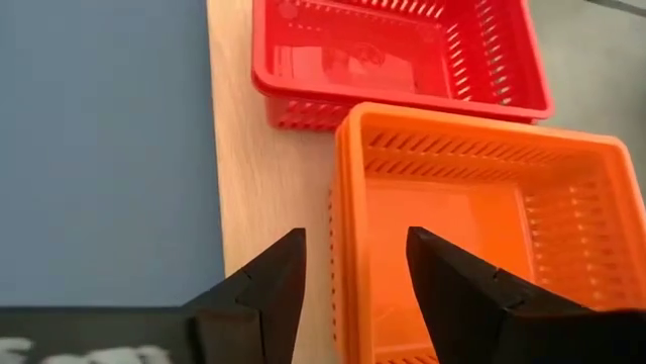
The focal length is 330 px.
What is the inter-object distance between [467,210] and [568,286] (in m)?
0.067

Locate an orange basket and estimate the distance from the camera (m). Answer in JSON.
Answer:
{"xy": [474, 233], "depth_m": 0.197}

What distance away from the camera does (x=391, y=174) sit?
18.4 centimetres

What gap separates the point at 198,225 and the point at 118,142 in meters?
0.073

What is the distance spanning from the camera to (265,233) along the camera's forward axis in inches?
6.81

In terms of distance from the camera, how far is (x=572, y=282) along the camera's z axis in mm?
181

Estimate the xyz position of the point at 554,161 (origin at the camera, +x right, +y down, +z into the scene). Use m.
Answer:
(0.128, -0.012, 0.179)

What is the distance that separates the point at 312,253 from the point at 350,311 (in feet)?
0.219

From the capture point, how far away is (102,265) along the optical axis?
0.187 metres

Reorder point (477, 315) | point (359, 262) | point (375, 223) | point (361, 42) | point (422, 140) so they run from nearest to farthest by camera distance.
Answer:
point (477, 315), point (359, 262), point (422, 140), point (375, 223), point (361, 42)

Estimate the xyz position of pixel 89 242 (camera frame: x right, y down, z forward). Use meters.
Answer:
(-0.136, 0.034, 0.188)

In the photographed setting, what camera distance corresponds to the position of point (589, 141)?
6.32 inches

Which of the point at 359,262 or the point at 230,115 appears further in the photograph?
the point at 230,115

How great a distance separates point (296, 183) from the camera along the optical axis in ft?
0.608

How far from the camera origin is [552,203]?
194 mm

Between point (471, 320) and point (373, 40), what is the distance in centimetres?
20.0

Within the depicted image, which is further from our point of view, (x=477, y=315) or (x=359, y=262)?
(x=359, y=262)

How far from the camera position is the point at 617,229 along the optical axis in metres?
0.162
